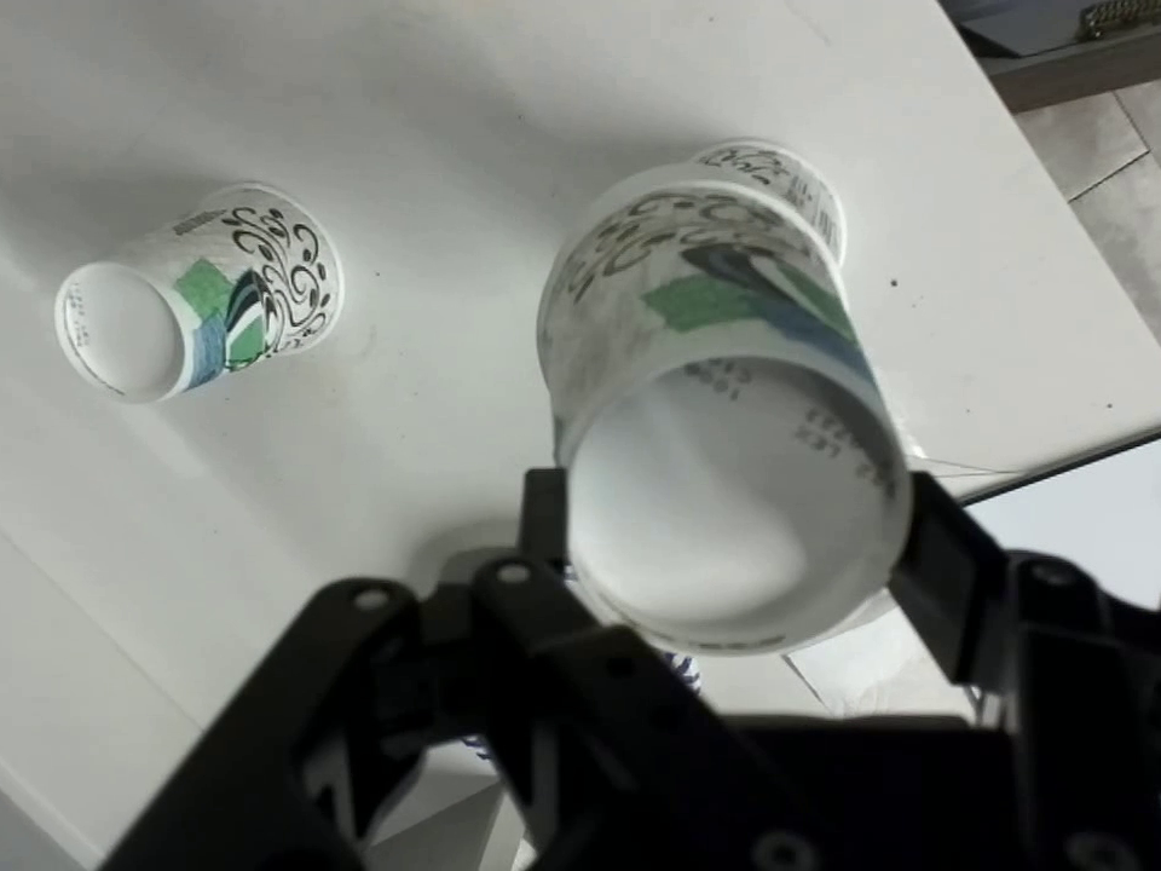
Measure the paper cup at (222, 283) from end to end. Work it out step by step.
Real size ≈ 12.9 cm
Endpoints: (60, 339), (331, 246)
Size in the image = √((331 - 60)² + (339 - 246)²) = 287 px
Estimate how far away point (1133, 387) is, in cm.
39.3
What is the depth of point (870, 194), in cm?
38.3
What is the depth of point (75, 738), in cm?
53.0
